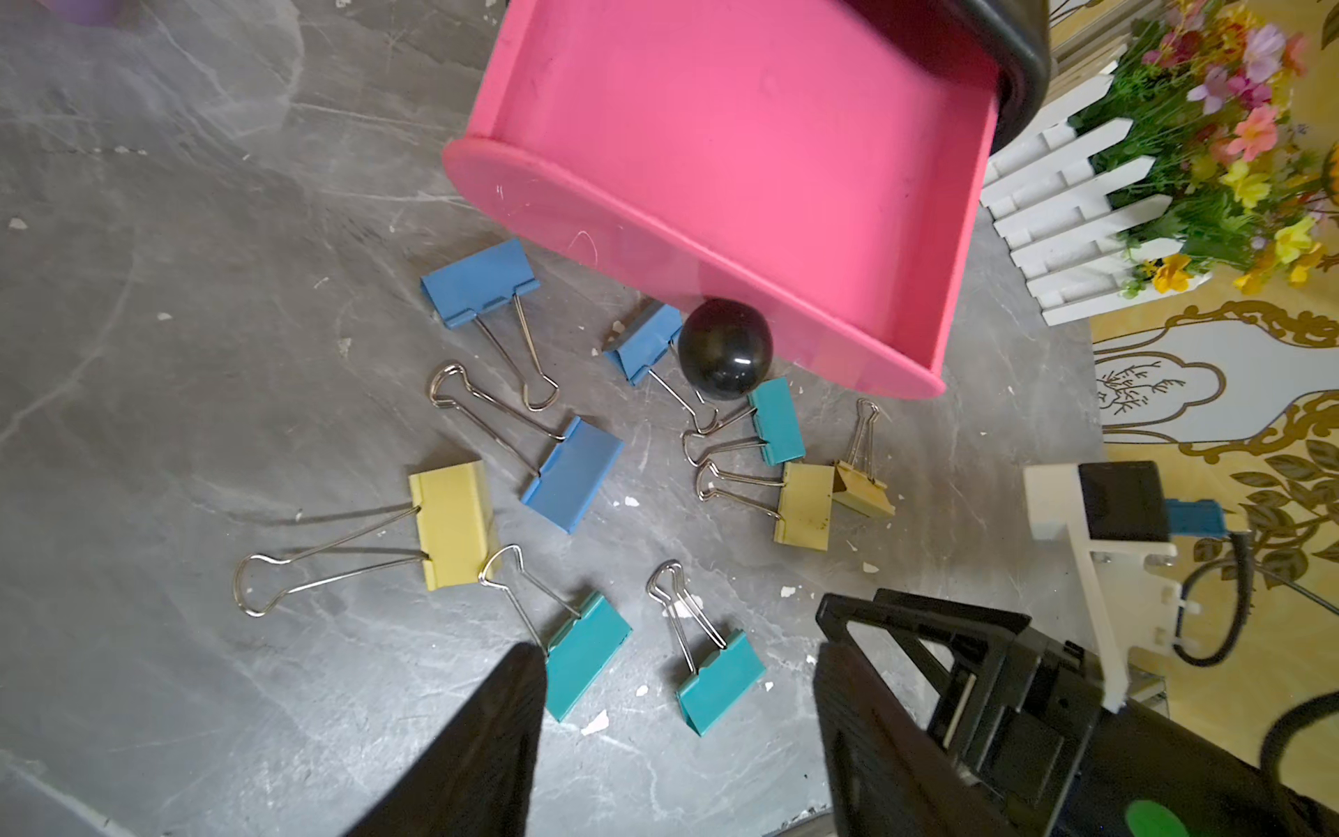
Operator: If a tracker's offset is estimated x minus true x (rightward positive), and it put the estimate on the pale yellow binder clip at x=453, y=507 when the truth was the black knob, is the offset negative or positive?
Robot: negative
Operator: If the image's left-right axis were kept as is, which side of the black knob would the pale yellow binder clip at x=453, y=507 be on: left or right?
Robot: left
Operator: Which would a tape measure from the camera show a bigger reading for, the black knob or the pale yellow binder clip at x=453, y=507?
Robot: the pale yellow binder clip
